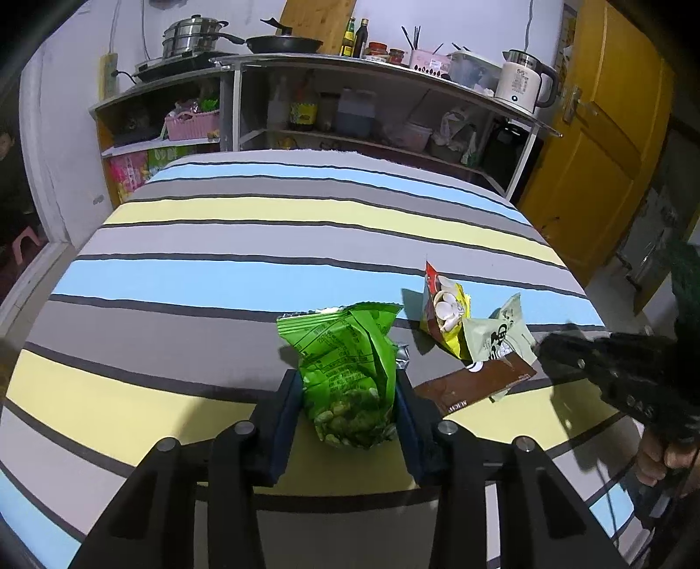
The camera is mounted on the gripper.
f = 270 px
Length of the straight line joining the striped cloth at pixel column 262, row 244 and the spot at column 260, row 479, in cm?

17.4 cm

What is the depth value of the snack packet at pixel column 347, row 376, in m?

0.110 m

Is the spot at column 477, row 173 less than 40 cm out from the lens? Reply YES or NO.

NO

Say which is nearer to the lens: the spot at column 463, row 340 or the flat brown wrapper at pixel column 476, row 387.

The flat brown wrapper at pixel column 476, row 387

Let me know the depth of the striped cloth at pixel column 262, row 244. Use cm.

20.0 cm

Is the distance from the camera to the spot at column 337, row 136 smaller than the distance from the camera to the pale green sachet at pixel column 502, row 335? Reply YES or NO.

NO

